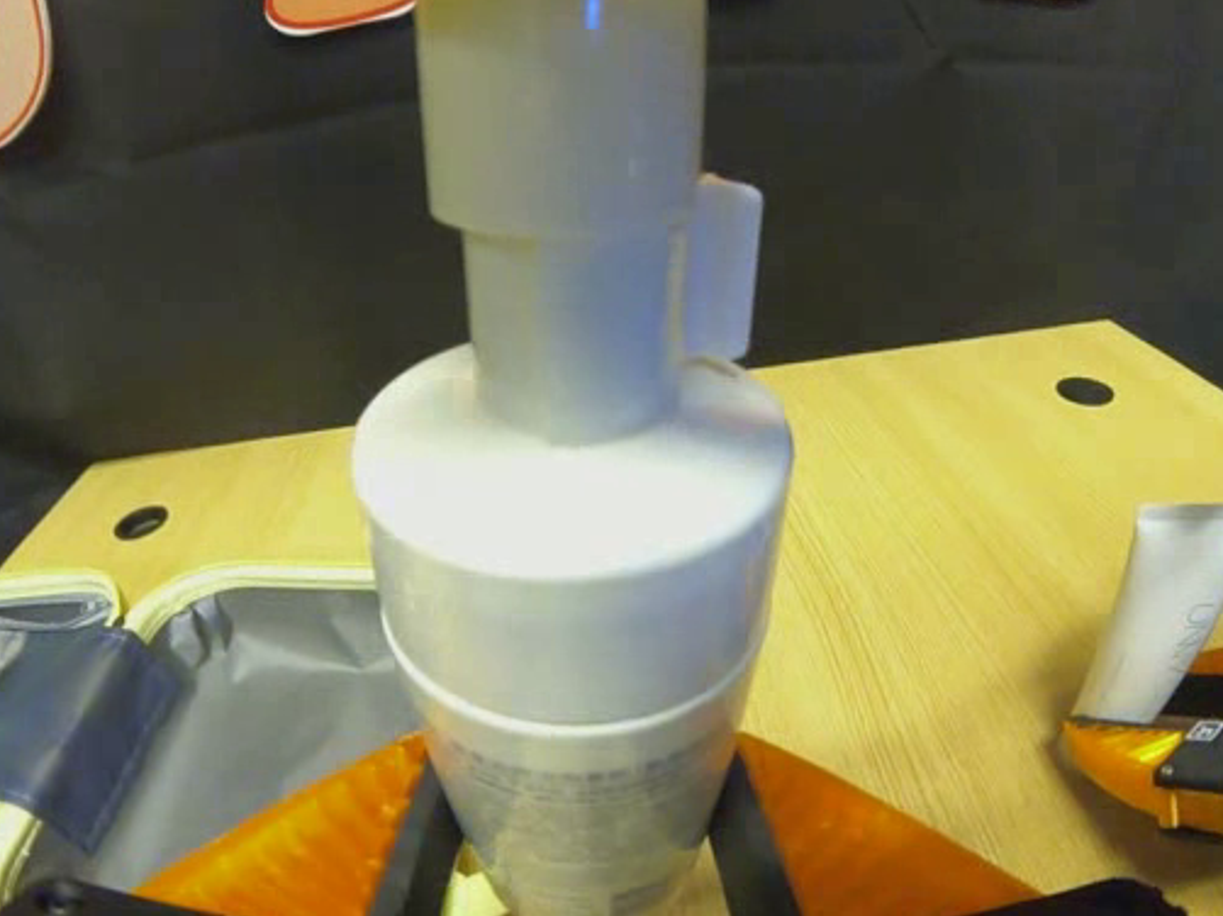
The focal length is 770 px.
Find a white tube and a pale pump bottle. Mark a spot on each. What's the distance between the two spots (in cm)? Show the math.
White tube: pixel (1190, 537), depth: about 21.5 cm
Pale pump bottle: pixel (573, 451), depth: about 7.9 cm
Difference across the image: about 22.5 cm
Depth difference = 21.5 - 7.9 = 13.6 cm
Distance = sqrt(difference across the image^2 + depth difference^2) = sqrt(22.5^2 + 13.6^2) = 26.3 cm
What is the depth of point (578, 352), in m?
0.07
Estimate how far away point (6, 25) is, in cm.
40.8
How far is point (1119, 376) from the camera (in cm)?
62.4
